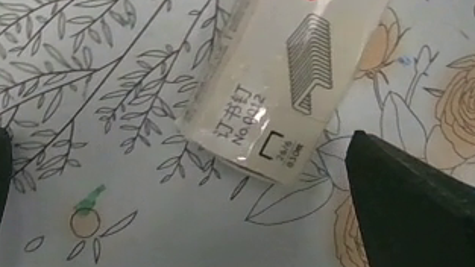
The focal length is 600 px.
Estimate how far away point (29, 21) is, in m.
0.149
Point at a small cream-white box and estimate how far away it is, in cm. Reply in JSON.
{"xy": [304, 21], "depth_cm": 13.8}
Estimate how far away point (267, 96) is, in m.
0.140
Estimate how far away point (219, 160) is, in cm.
16.0
